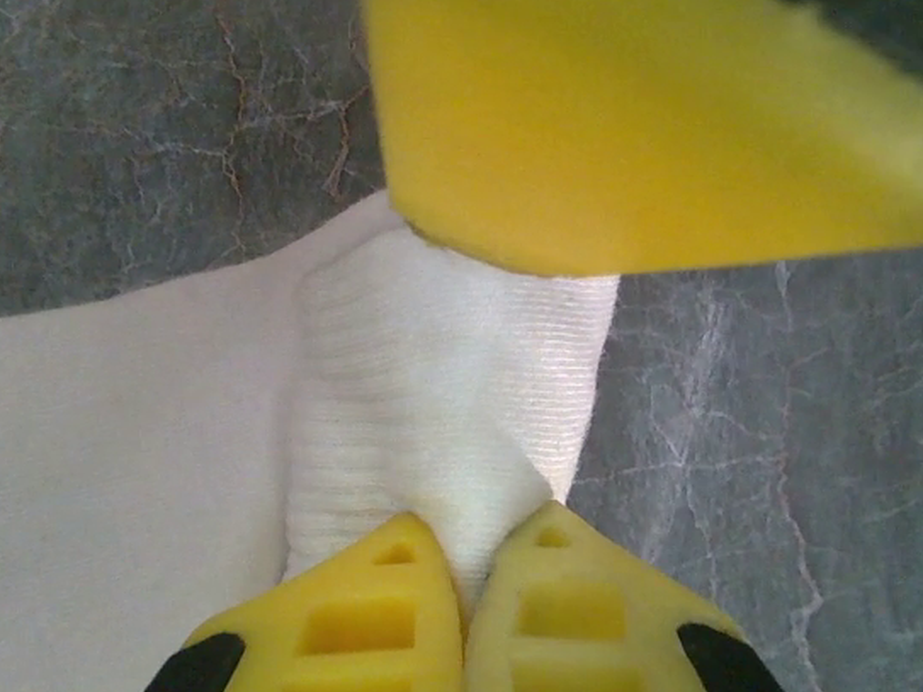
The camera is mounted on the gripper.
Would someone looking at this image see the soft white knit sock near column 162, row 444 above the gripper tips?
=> yes
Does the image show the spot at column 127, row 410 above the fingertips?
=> yes
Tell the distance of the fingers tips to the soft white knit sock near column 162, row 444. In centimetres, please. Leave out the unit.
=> 5.5
